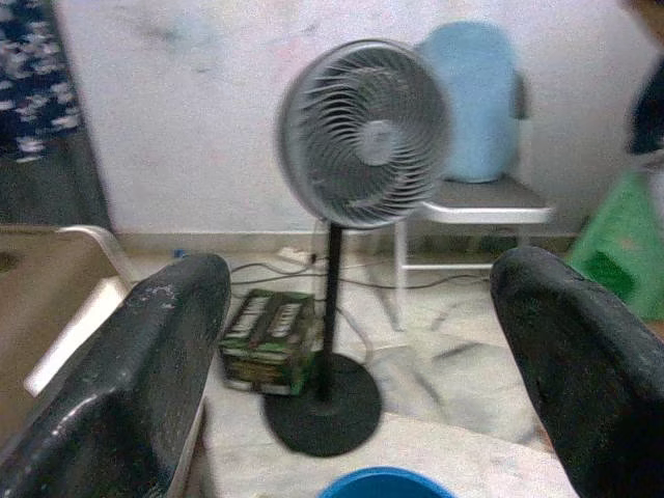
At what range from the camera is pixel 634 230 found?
3.007ft

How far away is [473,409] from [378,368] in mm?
245

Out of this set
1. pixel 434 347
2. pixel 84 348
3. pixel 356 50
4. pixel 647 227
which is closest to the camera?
pixel 84 348

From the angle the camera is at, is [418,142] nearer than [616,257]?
Yes

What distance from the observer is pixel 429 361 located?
43.79 inches

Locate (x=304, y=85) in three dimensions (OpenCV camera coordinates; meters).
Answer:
(-0.038, -0.205, 0.524)

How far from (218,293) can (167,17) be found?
1.260 m

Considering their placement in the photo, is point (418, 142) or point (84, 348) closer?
point (84, 348)

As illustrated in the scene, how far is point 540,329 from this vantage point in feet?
0.261

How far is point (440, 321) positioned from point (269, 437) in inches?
23.38

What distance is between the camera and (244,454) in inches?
34.50

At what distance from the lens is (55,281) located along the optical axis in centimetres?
26.3

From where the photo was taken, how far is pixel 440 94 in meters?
0.590

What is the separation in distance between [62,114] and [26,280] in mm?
882

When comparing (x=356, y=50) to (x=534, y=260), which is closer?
(x=534, y=260)

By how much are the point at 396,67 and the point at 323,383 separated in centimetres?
66.9

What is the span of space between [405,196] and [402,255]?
1.885 feet

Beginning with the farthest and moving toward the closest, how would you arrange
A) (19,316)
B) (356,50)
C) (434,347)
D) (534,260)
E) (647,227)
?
1. (434,347)
2. (647,227)
3. (356,50)
4. (19,316)
5. (534,260)

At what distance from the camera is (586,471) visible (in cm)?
6.7

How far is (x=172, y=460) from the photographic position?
0.071 meters

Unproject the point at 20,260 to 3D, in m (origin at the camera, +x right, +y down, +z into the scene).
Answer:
(-0.205, 0.006, 0.273)

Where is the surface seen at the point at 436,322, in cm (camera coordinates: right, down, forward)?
(29.7, 21.0, 123.7)

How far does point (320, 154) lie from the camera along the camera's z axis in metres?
0.568
